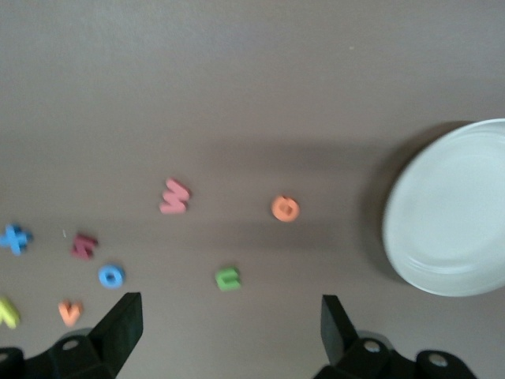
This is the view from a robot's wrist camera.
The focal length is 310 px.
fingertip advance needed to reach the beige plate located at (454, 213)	6.7 inches
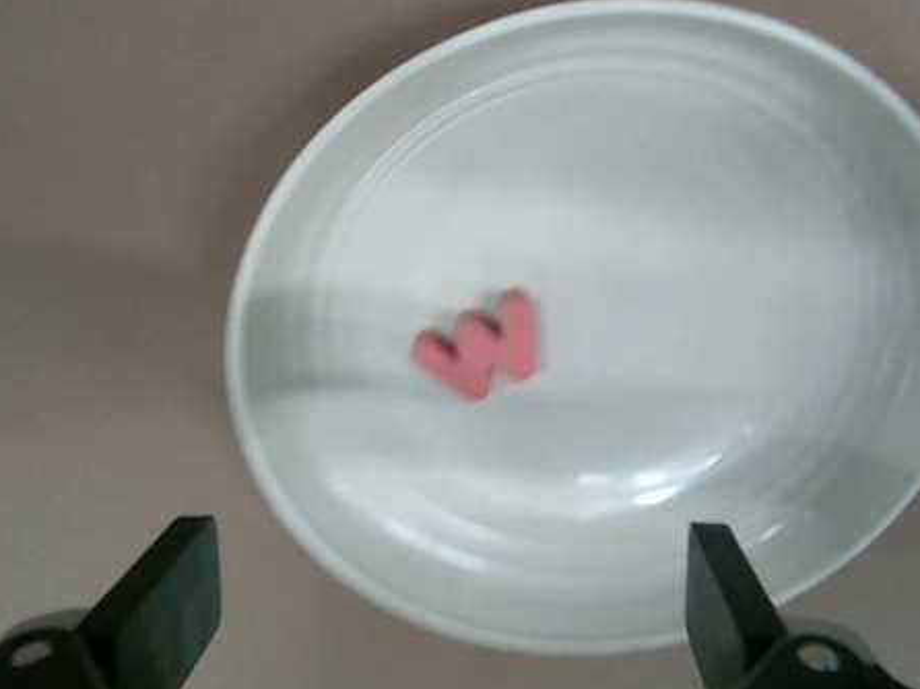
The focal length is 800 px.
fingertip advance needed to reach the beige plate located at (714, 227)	2.4 inches
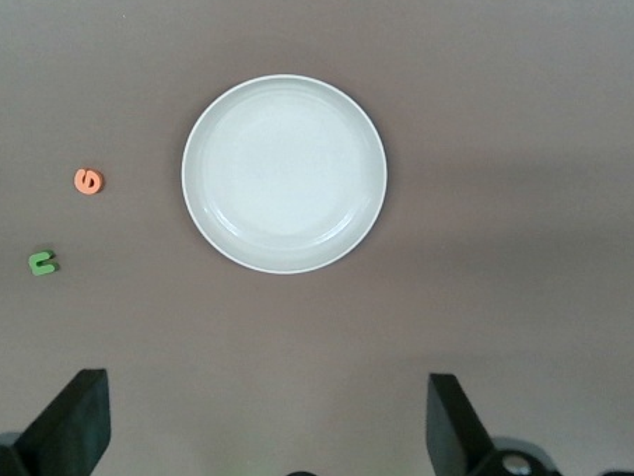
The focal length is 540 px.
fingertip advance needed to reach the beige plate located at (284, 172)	15.2 inches
